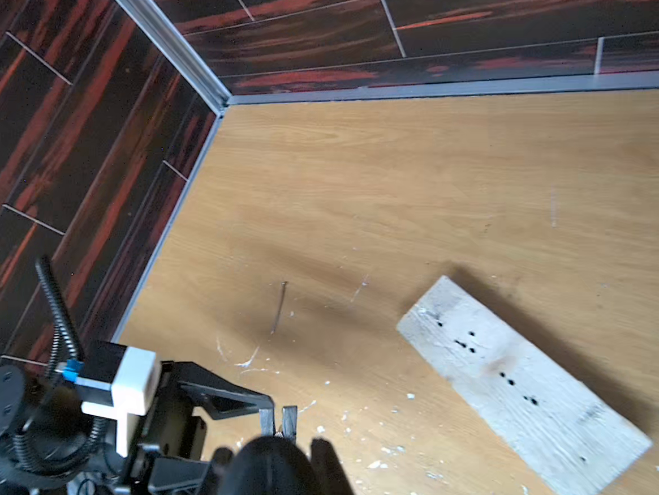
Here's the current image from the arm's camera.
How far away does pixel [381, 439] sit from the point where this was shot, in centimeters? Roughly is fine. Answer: About 45 centimeters
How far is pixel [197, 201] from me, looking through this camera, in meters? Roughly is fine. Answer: About 0.75 meters
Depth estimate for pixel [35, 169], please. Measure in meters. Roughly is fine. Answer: About 0.58 meters
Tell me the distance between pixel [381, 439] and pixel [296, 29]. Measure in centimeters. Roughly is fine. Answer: About 56 centimeters
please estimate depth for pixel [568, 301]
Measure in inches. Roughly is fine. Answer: About 17 inches
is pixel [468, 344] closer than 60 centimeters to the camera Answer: Yes
